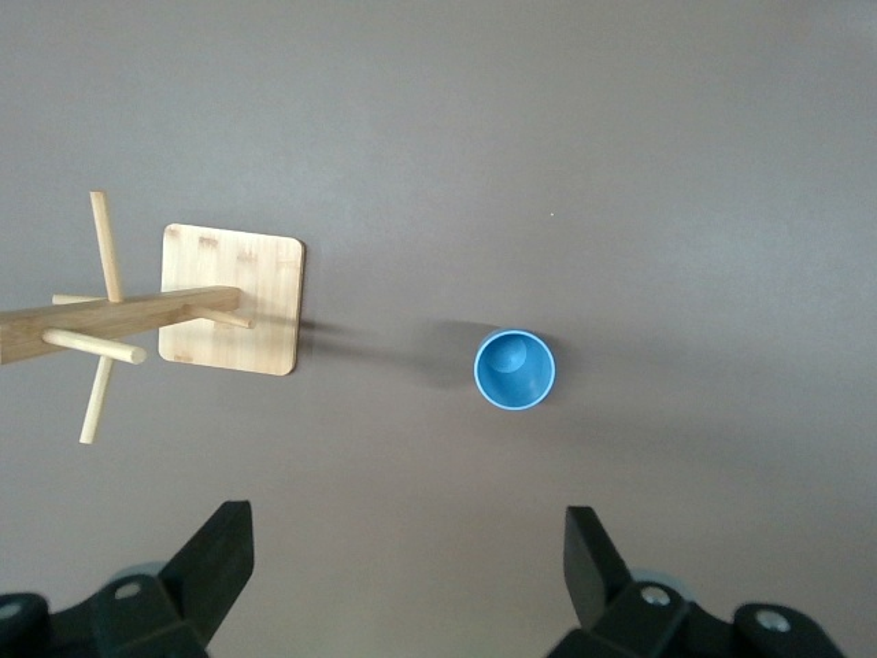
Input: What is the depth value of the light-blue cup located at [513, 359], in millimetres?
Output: roughly 620 millimetres
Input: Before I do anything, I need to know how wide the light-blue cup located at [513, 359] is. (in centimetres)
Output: roughly 8.9 centimetres
